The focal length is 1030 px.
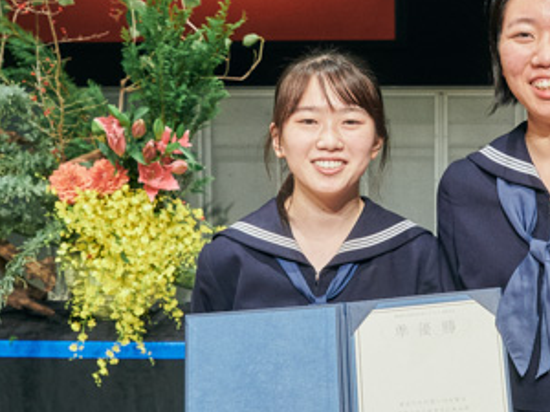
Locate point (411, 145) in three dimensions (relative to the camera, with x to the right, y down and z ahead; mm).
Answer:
(781, -346, 5865)

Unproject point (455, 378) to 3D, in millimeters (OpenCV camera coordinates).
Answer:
(275, 263, 1564)

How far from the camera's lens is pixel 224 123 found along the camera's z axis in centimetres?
600

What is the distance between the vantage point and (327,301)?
187cm

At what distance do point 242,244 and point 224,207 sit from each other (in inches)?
159

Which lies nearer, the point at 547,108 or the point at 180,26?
the point at 547,108

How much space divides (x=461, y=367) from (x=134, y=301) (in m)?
1.57

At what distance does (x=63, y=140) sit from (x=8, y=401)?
79 centimetres

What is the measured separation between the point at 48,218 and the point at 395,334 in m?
1.79

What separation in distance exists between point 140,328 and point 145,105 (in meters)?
0.68

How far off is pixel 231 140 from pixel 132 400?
9.89ft

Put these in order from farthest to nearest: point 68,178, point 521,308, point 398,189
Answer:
1. point 398,189
2. point 68,178
3. point 521,308

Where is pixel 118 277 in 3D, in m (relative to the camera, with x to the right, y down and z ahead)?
(-0.43, 0.20, 2.96)

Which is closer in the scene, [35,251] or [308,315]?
[308,315]

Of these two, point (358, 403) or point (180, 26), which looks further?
point (180, 26)

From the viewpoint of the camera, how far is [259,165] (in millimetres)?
5986

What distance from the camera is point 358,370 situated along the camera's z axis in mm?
1604

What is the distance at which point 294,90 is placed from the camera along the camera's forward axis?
1.90 metres

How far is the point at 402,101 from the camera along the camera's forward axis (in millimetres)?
5797

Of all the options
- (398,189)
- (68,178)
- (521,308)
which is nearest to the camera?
(521,308)

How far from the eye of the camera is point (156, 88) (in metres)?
3.16

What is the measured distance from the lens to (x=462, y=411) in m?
1.56

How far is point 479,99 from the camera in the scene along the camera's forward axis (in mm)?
5754
